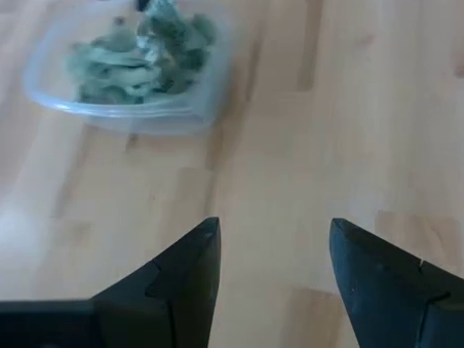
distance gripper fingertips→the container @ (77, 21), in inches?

Something like 12.3 inches.

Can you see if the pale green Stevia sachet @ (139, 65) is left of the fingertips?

Yes

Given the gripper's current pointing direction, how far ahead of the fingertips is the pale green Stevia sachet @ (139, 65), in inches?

About 5.6 inches.

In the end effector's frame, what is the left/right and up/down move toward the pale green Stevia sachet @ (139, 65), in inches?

Go 3.3 inches to the left and 1.9 inches up.

